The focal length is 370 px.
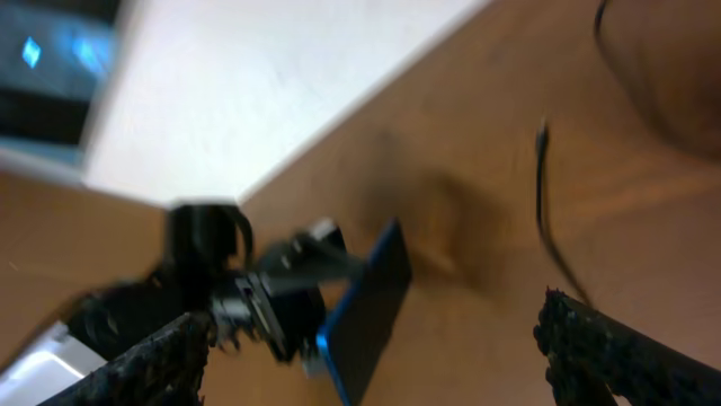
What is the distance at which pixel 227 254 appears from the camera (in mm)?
359

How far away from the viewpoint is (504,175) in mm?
397

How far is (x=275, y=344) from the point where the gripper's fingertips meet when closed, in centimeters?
25.1

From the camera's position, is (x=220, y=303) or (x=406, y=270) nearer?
(x=220, y=303)

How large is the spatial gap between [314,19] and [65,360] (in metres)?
0.48

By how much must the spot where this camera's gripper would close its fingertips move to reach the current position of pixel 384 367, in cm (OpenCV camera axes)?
(3.4, 16.9, 35.3)

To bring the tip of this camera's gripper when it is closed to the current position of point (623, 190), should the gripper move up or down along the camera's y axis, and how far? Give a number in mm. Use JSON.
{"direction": "up", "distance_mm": 45}

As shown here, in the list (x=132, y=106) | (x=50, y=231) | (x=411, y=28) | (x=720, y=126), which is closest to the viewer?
(x=720, y=126)

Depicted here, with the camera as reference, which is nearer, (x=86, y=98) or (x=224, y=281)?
(x=224, y=281)

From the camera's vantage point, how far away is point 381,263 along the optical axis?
30.6 cm

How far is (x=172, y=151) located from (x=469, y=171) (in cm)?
66.0

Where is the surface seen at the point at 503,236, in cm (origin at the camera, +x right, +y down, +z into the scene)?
(15.1, 3.6, 37.8)

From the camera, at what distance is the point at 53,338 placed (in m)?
0.27

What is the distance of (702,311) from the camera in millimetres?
249

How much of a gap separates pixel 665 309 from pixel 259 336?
31.8 cm

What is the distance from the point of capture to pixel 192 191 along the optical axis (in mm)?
961

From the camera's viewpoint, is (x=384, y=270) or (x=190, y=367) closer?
(x=190, y=367)

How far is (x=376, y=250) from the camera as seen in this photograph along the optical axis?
0.30 m

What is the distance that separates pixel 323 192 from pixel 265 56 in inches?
9.76

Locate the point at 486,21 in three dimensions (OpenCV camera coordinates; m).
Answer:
(0.171, -0.238, 0.481)

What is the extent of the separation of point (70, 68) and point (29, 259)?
0.44 metres

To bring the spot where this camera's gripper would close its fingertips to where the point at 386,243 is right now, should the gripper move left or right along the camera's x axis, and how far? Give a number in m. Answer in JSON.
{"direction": "right", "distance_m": 0.026}

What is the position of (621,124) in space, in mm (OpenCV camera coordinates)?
(235, -68, 321)

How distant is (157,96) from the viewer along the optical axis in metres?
0.66

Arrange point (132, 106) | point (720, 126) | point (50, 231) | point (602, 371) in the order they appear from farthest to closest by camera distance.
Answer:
point (50, 231)
point (132, 106)
point (720, 126)
point (602, 371)

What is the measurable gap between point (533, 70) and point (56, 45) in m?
0.73

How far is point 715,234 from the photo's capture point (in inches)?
10.03
